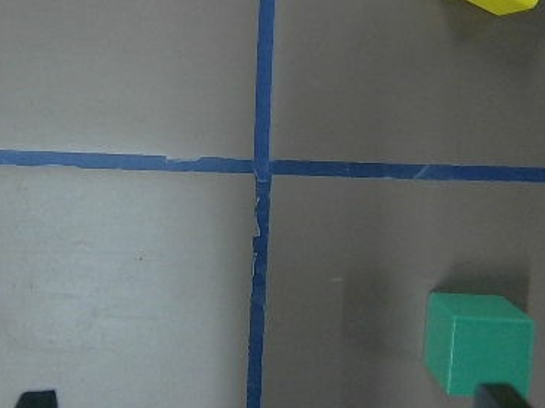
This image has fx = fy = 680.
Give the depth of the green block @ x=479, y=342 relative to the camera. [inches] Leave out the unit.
16.6

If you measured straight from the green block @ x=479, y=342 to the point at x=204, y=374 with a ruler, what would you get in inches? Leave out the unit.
7.0

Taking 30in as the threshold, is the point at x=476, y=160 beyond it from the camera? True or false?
False.

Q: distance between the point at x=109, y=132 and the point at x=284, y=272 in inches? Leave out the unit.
5.8

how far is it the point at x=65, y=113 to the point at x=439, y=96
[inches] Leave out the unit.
9.5

